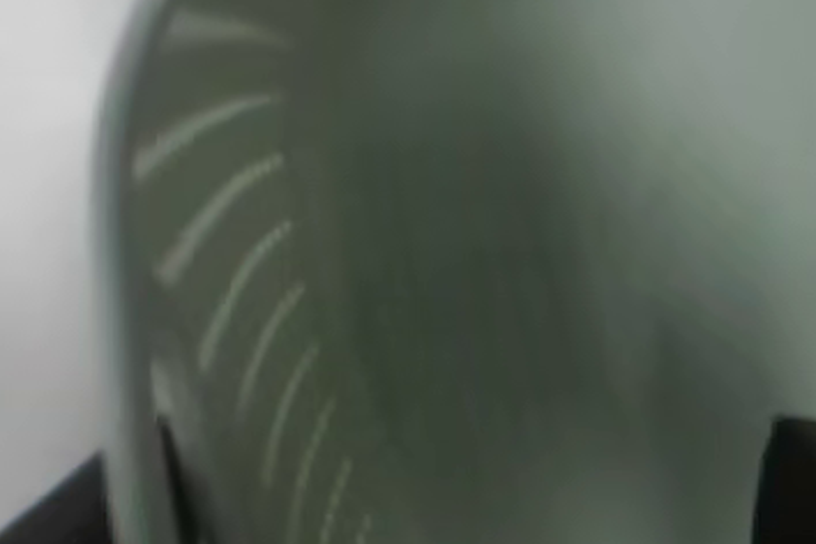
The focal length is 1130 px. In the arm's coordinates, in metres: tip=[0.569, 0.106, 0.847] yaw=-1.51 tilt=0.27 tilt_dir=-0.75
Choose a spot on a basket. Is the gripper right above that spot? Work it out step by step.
Basket: at (683, 146)
Where the gripper would land: (383, 311)
Offset right in the picture ≈ 0.054 m
Offset up in the picture ≈ 0.026 m
Picture right, in the arm's axes = (cos(yaw), sin(yaw)) = (cos(-1.51), sin(-1.51)) = (0.061, -0.998)
Picture up, in the arm's axes = (-sin(yaw), cos(yaw)) = (0.998, 0.061)
Move = offset right × picture right + offset up × picture up = 0.054 × (0.061, -0.998) + 0.026 × (0.998, 0.061) = (0.029, -0.052) m
Target = tip + move = (0.569, 0.106) + (0.029, -0.052) = (0.598, 0.054) m
Distance to move = √(0.029² + (-0.052)²) = 0.060 m
Lined up (within 0.02 m)? 0.060 ≥ 0.02, so no
